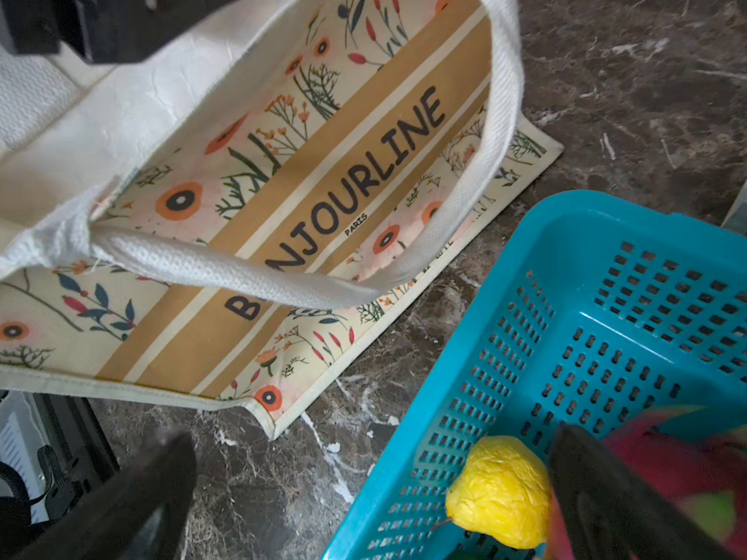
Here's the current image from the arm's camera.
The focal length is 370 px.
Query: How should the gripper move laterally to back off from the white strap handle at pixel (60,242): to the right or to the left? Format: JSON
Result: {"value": "right"}
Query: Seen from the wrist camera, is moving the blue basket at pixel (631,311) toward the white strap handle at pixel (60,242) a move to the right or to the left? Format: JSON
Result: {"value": "left"}
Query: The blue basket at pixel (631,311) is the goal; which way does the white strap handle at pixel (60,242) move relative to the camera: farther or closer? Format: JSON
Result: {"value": "farther"}
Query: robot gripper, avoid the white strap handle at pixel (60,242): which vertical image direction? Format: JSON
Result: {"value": "down"}
